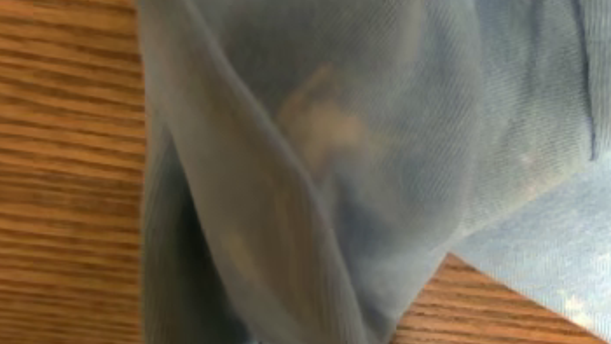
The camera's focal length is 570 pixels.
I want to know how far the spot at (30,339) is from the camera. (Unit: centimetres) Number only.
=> 15.7
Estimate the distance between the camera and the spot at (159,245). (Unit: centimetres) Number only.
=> 14.3
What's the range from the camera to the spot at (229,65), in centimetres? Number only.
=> 13.4
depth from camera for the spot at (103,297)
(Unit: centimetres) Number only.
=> 15.2
